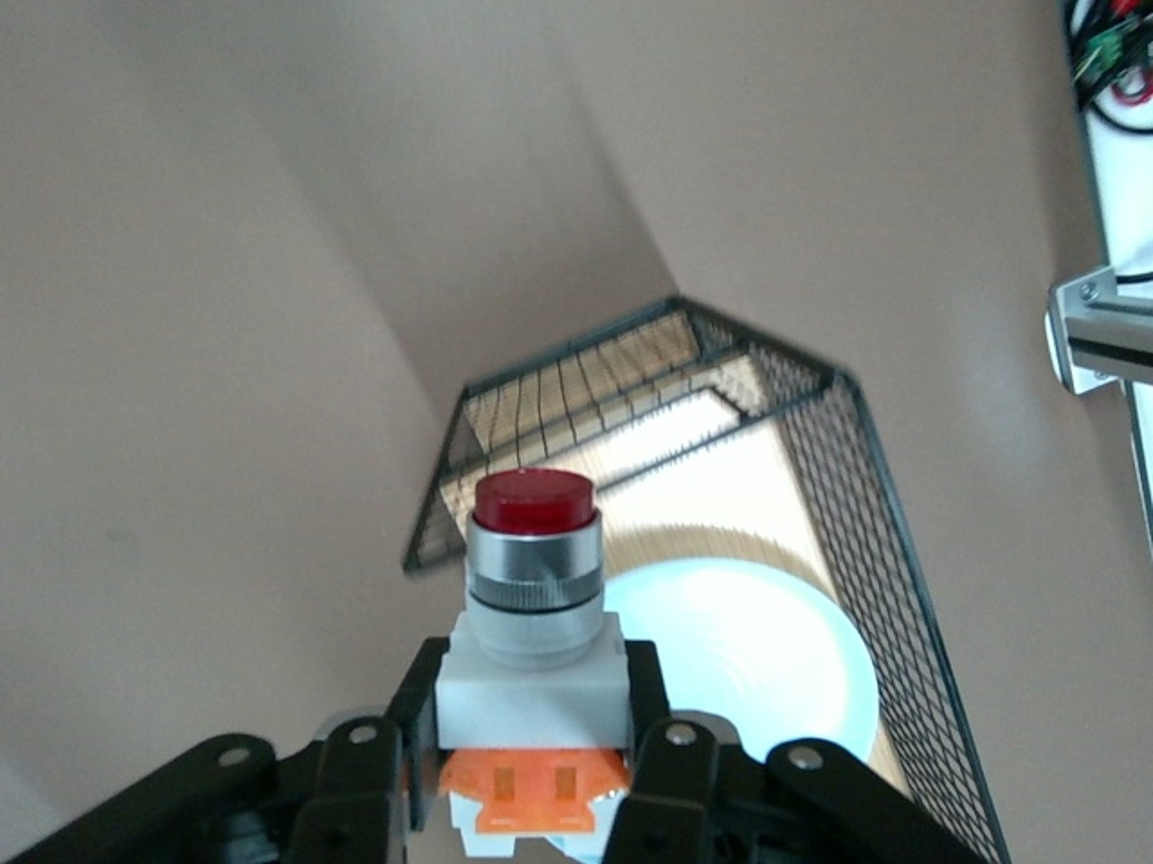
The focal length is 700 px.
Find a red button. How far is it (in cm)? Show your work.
Position in the image: (526, 503)
Edges: (476, 502), (591, 502)
Apparent size = 591 − 476 = 115 px
Physical size ≈ 2.2 cm
Distance = focal length × physical size ÷ apparent size = 700 × 2.2 ÷ 115 = 13.4 cm
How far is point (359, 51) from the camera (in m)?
0.40
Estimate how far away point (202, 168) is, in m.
0.41
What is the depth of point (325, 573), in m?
0.49
